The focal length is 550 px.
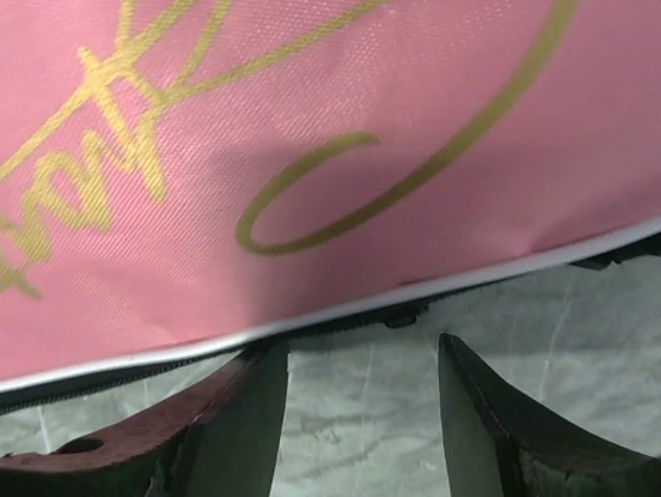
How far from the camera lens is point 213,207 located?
0.10 m

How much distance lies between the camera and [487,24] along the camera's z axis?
7.7 cm

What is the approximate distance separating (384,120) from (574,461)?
0.06 m

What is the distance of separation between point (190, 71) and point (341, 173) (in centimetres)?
2.7

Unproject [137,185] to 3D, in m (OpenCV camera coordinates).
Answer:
(-0.032, -0.010, 0.096)

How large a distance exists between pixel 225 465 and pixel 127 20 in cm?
7.0

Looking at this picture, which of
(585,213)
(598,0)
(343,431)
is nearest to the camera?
(598,0)

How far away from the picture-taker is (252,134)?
0.09m

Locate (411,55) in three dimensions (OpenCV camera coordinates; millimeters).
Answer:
(12, -28, 80)

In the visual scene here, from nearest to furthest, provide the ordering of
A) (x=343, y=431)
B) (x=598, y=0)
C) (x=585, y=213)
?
(x=598, y=0) → (x=585, y=213) → (x=343, y=431)

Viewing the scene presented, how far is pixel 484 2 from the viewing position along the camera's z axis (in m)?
0.08

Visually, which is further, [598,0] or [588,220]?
[588,220]

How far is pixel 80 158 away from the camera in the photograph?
95mm

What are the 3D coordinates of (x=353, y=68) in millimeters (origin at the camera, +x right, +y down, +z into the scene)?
(4, -26, 82)

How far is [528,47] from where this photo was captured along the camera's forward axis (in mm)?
78

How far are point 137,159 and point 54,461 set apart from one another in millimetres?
48

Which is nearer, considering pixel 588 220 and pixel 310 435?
pixel 588 220

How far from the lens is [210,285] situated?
11.1cm

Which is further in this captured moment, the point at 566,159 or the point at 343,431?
the point at 343,431

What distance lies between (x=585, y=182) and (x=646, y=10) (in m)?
0.03

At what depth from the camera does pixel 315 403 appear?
0.537 feet

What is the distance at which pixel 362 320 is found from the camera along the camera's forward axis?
0.13 meters

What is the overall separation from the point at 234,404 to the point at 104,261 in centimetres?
3.7
